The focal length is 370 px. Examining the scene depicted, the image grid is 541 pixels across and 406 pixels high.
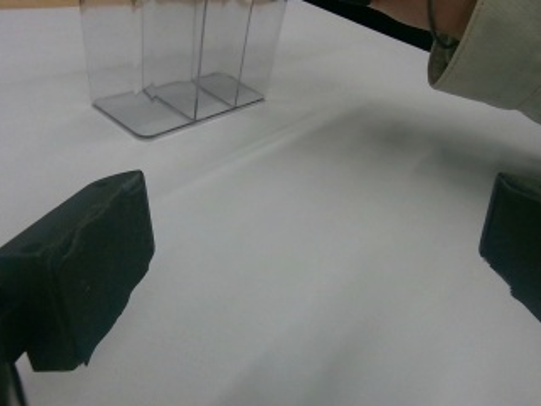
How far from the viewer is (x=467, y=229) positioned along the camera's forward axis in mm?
236

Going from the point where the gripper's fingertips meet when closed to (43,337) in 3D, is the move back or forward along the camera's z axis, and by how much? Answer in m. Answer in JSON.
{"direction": "back", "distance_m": 0.043}

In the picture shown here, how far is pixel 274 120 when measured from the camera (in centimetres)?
29.5

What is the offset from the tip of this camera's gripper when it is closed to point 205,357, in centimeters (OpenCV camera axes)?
(-3.6, 6.3, 3.2)

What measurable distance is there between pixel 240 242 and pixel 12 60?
0.24 metres

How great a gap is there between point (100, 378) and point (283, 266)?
8.9 cm

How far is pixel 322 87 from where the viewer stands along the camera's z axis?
0.37m

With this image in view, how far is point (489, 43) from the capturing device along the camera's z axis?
243 mm

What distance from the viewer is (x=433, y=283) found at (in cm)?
19.2

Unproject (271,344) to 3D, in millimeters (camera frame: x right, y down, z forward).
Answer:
(1, 57, 148)

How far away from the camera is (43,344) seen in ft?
0.21

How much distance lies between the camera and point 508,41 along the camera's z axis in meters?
0.24

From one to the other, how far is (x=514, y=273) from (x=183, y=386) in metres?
0.11

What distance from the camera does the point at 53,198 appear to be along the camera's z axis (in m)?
0.18

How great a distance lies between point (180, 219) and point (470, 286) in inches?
6.36

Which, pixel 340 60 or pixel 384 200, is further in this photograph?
pixel 340 60

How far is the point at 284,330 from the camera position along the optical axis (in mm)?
154

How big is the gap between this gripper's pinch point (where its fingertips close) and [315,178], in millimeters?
140

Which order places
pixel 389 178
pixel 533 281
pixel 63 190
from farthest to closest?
pixel 389 178 → pixel 63 190 → pixel 533 281

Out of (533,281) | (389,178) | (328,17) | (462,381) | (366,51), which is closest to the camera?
(533,281)

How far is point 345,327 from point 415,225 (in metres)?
0.10

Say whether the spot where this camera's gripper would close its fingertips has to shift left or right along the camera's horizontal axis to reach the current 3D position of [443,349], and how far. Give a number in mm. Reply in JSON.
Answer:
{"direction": "right", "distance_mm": 68}

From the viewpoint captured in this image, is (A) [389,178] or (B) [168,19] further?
(A) [389,178]

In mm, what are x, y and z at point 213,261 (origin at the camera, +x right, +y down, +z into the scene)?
(-26, 28, 175)

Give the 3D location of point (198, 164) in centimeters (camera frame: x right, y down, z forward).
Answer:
(-4.4, -2.3, 23.0)

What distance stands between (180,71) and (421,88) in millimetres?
319

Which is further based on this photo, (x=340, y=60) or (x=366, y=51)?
(x=366, y=51)
